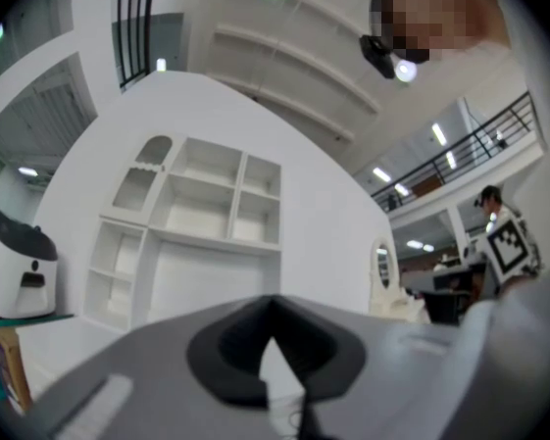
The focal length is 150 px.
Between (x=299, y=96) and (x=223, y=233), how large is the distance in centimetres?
537.3

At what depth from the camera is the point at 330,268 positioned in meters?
1.185

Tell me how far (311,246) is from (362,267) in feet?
2.330

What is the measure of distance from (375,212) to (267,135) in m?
1.820

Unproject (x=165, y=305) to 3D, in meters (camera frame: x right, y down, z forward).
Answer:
(-0.612, 0.478, 0.636)

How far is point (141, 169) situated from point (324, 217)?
142.5 centimetres

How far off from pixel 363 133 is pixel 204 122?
250.52 inches

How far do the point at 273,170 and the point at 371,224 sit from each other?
149.3 centimetres

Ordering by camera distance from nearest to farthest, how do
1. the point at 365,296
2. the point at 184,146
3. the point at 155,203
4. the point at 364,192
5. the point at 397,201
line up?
1. the point at 155,203
2. the point at 184,146
3. the point at 365,296
4. the point at 364,192
5. the point at 397,201

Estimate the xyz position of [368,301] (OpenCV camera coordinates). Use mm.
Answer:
(970, 837, 1273)

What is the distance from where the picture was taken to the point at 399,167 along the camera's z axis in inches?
211.20

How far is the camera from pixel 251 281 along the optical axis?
35.15 inches

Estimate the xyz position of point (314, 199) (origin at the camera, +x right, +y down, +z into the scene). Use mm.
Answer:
(378, -199, 1397)

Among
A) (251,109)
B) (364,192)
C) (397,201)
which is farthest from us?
(397,201)

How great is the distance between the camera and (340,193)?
1.656 meters

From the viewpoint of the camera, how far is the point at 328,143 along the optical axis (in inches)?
217.90

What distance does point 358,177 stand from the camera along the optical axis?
6322mm

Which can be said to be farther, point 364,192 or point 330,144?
point 330,144

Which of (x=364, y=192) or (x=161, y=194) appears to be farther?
(x=364, y=192)

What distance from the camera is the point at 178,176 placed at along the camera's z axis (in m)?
0.710

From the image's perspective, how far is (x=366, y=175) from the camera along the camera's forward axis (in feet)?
20.283

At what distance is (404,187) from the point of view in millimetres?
4529

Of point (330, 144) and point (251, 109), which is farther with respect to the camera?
point (330, 144)
